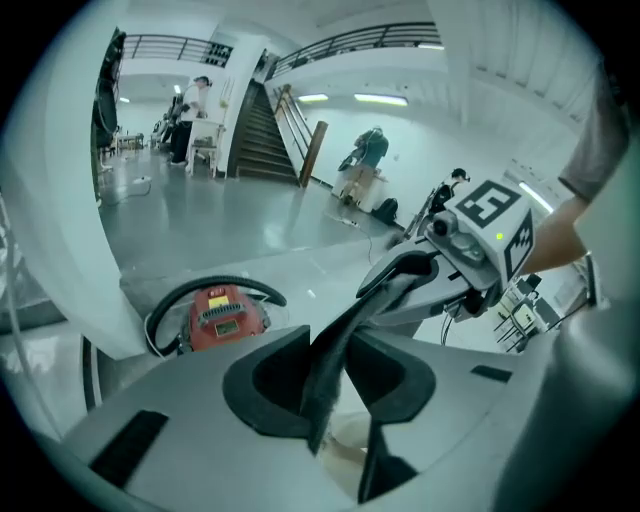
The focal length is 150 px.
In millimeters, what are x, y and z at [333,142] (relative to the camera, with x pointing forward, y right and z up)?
(3358, 300, 2876)

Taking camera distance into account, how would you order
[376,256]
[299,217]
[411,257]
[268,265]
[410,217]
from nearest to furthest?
[411,257] → [268,265] → [299,217] → [376,256] → [410,217]

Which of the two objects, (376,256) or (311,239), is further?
(376,256)

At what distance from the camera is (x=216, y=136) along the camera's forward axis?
1500 mm

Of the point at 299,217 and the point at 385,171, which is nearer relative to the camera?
the point at 299,217

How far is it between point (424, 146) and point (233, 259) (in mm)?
3332

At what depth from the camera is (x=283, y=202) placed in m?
1.68

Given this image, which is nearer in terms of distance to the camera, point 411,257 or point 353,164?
point 411,257

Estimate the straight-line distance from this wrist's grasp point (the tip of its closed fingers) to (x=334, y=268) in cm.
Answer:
122.3

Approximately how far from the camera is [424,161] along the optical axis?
84.50 inches

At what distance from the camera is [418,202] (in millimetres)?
2386

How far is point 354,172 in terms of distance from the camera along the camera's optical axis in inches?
98.64

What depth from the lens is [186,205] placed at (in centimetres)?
95.4

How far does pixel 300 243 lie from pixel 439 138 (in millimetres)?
3048

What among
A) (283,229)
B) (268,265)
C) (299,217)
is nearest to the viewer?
(268,265)

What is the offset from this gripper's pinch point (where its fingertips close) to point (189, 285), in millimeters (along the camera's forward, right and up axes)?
(300, -458, -55)

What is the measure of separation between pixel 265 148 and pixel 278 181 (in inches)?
31.67

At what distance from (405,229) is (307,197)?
76.72 inches

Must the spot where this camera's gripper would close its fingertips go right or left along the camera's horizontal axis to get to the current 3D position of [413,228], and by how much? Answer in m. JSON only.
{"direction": "right", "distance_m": 1.590}

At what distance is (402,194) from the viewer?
8.403 ft

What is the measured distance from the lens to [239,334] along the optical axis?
0.36 meters

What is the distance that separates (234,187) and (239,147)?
624 millimetres

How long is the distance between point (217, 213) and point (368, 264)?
157.9 centimetres

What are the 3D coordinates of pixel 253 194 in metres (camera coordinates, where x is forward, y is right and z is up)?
(1.568, -0.780, 0.679)

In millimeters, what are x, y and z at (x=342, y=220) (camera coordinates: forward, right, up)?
(1843, 258, 417)

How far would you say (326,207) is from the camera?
2101 mm

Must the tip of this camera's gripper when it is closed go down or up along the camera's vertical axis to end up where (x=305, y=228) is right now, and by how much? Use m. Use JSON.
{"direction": "up", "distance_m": 0.282}
